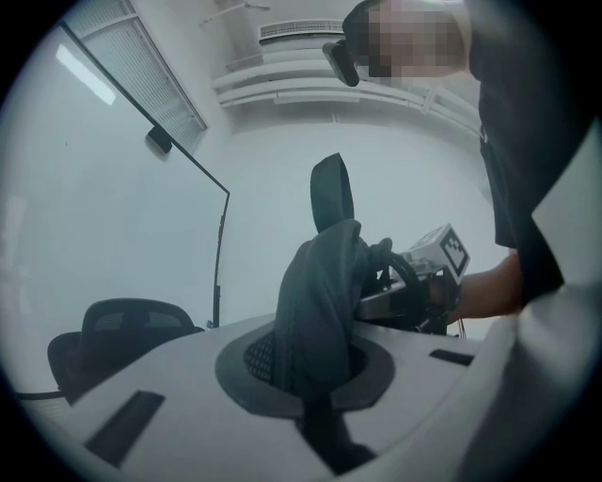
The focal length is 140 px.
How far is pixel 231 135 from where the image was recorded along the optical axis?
1.226 metres

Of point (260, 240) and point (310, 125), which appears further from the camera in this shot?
point (310, 125)

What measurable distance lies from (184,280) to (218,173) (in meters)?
0.974

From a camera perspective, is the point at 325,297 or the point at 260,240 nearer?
the point at 325,297

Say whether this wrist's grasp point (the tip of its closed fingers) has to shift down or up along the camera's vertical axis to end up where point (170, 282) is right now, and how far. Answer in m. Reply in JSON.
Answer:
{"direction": "down", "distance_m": 0.113}

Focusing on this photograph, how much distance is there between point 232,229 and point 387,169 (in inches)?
48.32

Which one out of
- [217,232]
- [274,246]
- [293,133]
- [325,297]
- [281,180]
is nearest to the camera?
[325,297]

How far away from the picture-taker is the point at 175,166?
0.435 metres

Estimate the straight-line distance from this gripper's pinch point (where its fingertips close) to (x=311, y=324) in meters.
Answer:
0.039

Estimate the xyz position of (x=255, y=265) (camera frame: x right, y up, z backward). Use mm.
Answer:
(-271, -154, -840)

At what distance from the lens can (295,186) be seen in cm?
96.2

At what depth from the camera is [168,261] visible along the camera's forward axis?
437 mm

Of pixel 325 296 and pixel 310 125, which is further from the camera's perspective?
pixel 310 125

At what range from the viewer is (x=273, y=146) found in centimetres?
110.1

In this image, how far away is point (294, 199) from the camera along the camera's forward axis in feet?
3.071

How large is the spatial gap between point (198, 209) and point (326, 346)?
2.468 feet

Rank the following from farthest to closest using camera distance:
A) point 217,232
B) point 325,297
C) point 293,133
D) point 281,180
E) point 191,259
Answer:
1. point 293,133
2. point 281,180
3. point 217,232
4. point 191,259
5. point 325,297

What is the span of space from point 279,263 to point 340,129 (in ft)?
4.235

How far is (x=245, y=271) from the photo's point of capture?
2.743 ft

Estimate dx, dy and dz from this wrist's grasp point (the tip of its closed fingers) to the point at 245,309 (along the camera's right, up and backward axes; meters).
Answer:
(-0.331, -0.357, -0.666)

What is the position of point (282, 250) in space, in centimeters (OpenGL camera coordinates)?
(-10.4, -6.1, -85.0)

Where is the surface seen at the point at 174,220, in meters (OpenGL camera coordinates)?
(-0.506, 0.081, -0.464)

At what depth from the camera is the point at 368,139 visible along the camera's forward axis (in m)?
1.034

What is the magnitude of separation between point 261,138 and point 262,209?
78.6cm

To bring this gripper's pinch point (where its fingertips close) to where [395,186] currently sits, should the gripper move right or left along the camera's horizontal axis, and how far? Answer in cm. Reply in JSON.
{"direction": "right", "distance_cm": 69.2}

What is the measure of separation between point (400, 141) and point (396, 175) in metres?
0.474

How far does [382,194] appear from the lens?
2.915 feet
